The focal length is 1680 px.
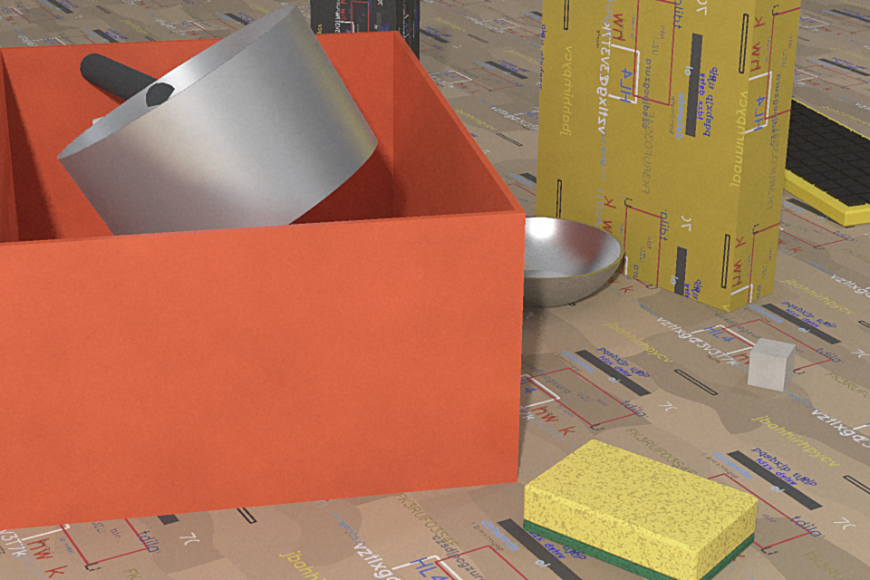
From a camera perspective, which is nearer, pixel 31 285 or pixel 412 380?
pixel 31 285

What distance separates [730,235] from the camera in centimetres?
120.1

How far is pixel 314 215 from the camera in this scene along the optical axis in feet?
4.36

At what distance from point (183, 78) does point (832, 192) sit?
1.950 ft

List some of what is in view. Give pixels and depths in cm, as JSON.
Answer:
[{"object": "sponge", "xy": [640, 514], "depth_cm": 90.6}]

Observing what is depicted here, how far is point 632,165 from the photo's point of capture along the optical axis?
125.0cm

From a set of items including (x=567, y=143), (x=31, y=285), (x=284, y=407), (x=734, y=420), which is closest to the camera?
(x=31, y=285)

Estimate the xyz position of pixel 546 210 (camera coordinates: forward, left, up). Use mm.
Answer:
(1327, -88, 63)

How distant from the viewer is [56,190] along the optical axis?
127.9 centimetres

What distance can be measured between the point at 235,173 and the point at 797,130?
776mm

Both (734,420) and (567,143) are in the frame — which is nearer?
(734,420)

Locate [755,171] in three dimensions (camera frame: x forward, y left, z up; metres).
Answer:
(1.192, -0.227, 0.084)

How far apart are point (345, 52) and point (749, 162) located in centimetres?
31.8

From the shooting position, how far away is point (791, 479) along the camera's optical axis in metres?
1.00

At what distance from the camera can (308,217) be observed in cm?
132.8

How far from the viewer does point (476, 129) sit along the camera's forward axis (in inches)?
63.66

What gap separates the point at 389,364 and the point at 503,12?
3.815 feet

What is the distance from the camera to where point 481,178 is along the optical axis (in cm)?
101.1
